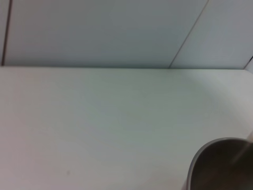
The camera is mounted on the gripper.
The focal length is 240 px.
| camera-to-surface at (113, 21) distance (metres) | 0.437 |
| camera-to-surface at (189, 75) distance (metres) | 0.626 |
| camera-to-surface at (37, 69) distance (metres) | 0.404 |
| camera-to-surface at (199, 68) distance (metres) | 0.694 |
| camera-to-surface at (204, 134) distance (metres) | 0.437 |
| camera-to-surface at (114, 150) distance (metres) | 0.327 |
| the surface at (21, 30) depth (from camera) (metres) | 0.367 |
